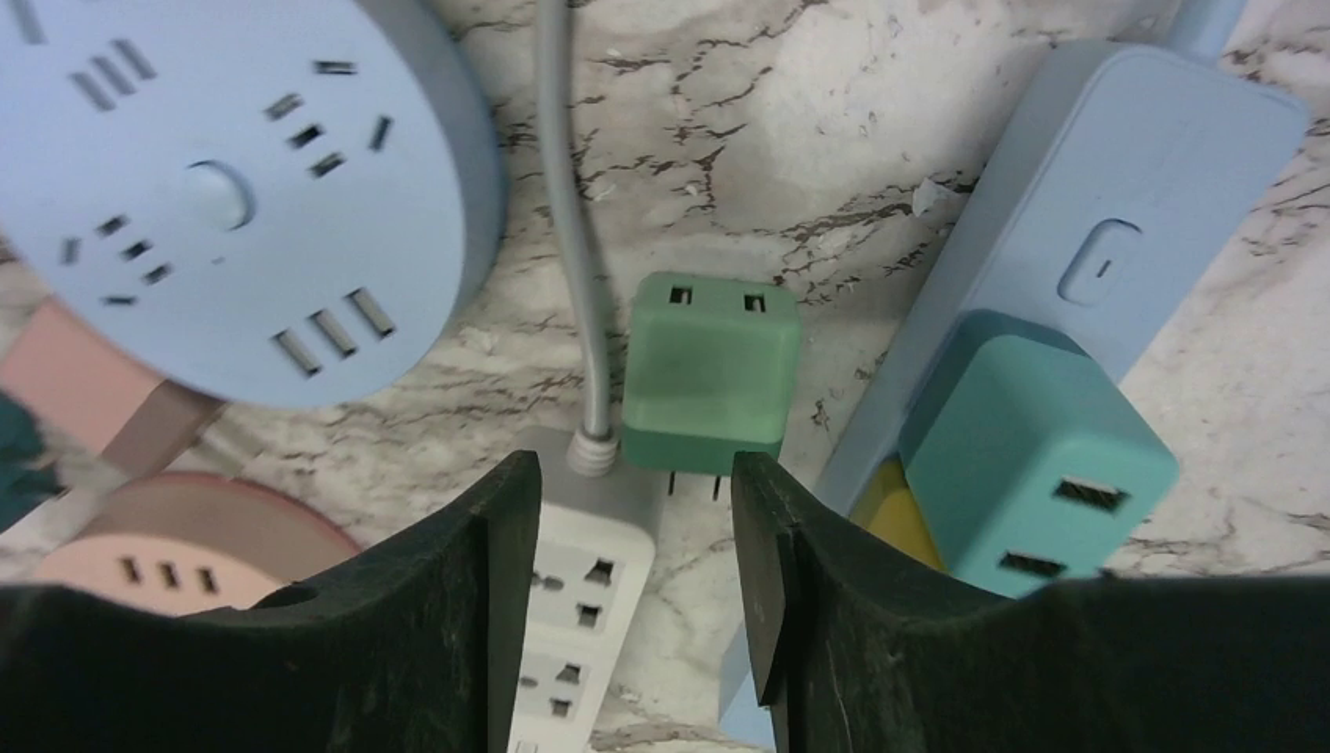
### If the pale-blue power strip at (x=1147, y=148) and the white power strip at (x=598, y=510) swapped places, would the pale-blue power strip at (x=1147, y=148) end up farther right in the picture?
no

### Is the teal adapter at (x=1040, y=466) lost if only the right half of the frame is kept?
no

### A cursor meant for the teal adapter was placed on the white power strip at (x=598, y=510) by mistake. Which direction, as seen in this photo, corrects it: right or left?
right

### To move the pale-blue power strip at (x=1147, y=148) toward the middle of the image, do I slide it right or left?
left

